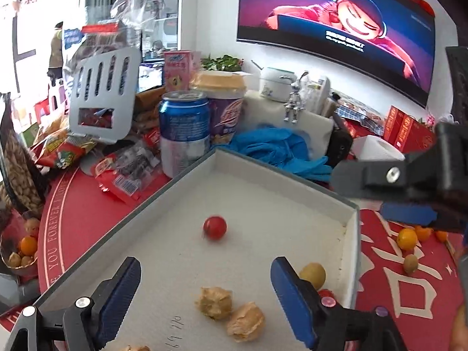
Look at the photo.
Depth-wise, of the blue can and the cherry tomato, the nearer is the cherry tomato.
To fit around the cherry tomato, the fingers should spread 0.02 meters.
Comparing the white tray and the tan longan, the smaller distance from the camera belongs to the tan longan.
